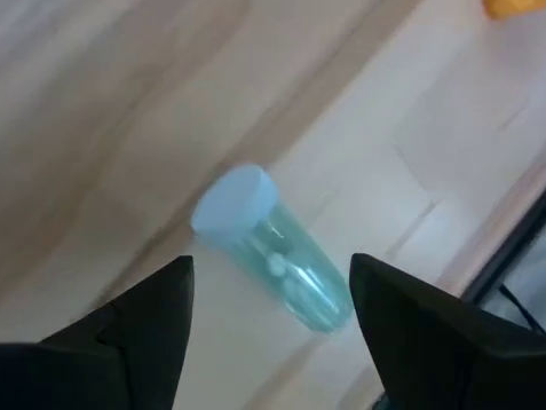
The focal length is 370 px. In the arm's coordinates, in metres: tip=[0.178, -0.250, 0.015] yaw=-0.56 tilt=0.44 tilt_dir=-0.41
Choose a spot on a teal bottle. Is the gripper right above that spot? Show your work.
Teal bottle: at (271, 263)
Where the gripper would land: (253, 256)
Offset right in the picture ≈ 0.007 m
Offset up in the picture ≈ -0.004 m
Picture right, in the arm's axes = (cos(yaw), sin(yaw)) = (cos(-0.56), sin(-0.56)) = (0.847, -0.531)
Picture up, in the arm's axes = (-sin(yaw), cos(yaw)) = (0.531, 0.847)
Move = offset right × picture right + offset up × picture up = 0.007 × (0.847, -0.531) + (-0.004) × (0.531, 0.847) = (0.004, -0.007) m
Target = tip + move = (0.178, -0.250) + (0.004, -0.007) = (0.182, -0.257) m
Length of the move = √(0.004² + (-0.007)²) = 0.008 m
Lined up (within 0.02 m)? 0.008 < 0.02, so yes
